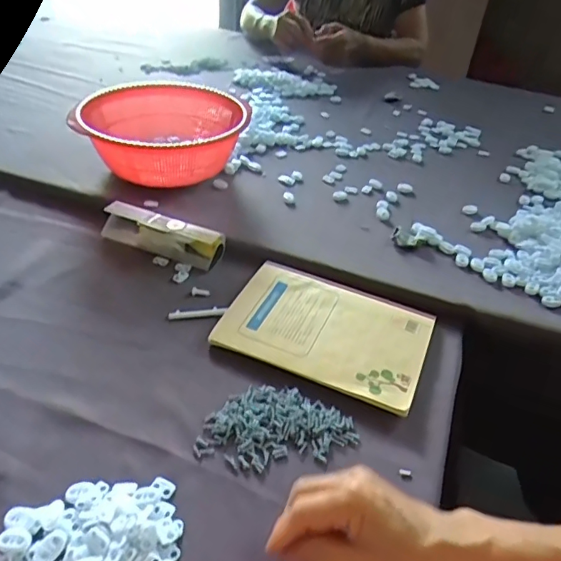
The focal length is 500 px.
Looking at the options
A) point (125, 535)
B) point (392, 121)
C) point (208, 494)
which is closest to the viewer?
point (125, 535)

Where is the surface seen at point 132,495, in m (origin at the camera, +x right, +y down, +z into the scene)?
(-0.114, 0.165, 0.393)

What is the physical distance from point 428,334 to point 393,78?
2.894ft

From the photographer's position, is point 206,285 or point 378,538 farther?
point 206,285

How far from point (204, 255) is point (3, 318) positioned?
0.226 meters

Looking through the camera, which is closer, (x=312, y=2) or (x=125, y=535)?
(x=125, y=535)

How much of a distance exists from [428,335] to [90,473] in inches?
13.74

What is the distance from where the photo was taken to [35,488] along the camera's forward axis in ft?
1.305

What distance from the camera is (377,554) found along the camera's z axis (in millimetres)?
315

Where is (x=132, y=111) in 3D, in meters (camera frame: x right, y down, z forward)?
(-0.232, -0.264, 0.792)

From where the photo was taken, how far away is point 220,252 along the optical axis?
0.628 m

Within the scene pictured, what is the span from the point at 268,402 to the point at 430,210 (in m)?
0.430

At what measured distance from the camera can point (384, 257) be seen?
2.086 feet

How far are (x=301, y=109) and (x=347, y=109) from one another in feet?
0.325

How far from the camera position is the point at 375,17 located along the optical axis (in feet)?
4.937

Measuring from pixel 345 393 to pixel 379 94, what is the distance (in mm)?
829

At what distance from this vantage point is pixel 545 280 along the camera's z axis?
60.6cm

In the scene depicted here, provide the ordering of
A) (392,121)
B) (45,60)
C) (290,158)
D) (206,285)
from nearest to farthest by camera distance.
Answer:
(206,285)
(290,158)
(392,121)
(45,60)

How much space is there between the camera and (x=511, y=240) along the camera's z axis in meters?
0.680

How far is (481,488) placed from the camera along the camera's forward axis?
76.8 cm

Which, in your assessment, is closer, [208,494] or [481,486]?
[208,494]

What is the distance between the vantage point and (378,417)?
46.4 centimetres

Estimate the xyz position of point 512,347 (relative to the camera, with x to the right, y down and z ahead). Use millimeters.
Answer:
(266, 77, 569)
